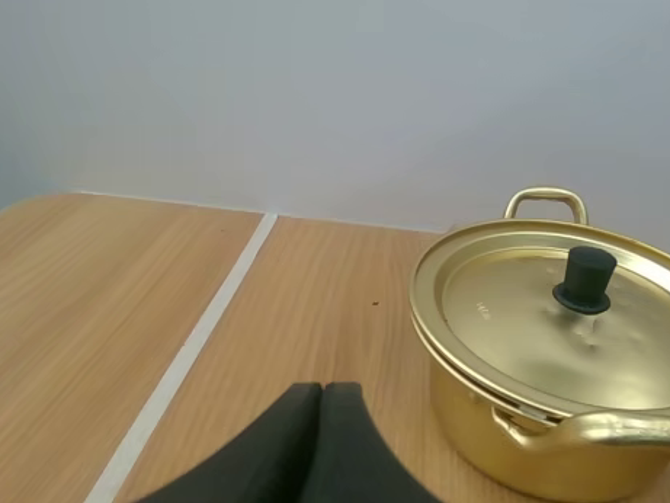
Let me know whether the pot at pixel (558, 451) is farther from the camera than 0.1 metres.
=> Yes
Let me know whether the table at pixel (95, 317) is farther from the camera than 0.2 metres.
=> Yes
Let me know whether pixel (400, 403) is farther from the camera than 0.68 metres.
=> No
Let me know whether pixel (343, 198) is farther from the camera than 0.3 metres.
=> Yes
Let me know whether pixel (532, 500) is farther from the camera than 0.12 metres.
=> Yes
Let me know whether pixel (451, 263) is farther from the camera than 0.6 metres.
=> No
